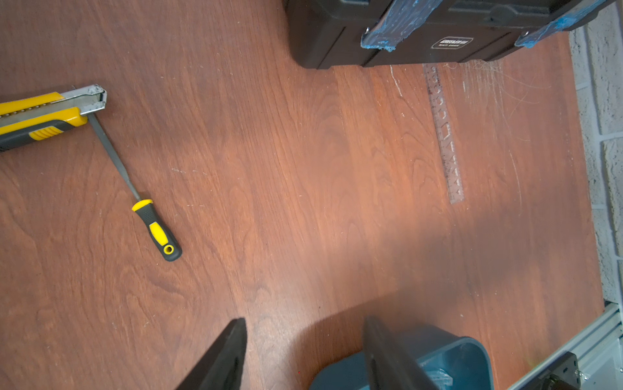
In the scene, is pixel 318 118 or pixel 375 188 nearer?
pixel 318 118

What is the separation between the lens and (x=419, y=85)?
33.6 centimetres

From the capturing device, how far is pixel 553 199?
1.450ft

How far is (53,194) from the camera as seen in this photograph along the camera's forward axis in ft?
0.654

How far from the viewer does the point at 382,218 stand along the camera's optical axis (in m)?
0.310

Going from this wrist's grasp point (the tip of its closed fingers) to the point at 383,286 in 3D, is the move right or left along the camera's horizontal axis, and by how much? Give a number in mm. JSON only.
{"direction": "right", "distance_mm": 106}

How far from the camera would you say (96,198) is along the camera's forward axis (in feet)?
0.687

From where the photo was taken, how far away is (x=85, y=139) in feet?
0.683

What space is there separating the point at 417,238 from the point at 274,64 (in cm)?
30.1

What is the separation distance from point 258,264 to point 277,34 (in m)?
0.262

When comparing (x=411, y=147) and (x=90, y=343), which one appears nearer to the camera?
(x=90, y=343)

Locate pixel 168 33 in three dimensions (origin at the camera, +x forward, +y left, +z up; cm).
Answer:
(23.3, 14.9, 16.5)

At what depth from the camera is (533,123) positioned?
427 mm

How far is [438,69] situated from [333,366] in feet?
1.426

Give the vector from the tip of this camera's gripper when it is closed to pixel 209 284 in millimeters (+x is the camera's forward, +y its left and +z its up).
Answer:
(143, 108, -39)

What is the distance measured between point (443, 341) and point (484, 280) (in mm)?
178

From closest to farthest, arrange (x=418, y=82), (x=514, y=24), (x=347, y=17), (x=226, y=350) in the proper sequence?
(x=226, y=350)
(x=347, y=17)
(x=514, y=24)
(x=418, y=82)

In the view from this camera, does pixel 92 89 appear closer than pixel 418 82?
Yes

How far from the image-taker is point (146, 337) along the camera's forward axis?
219mm

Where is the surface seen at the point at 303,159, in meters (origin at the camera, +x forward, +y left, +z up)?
(0.276, 0.005, 0.045)

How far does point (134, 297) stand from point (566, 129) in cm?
79.6

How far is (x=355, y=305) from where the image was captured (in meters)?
0.294

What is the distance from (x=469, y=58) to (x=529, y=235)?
32.7cm

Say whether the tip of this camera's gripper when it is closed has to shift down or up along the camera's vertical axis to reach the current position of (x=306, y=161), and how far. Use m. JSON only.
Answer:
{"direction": "up", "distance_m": 0.093}

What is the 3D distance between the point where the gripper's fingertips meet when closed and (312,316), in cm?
20.1

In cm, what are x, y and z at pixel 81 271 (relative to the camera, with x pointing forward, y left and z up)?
(20.4, 21.3, -6.5)

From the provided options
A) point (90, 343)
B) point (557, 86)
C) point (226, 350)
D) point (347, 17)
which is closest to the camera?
point (226, 350)
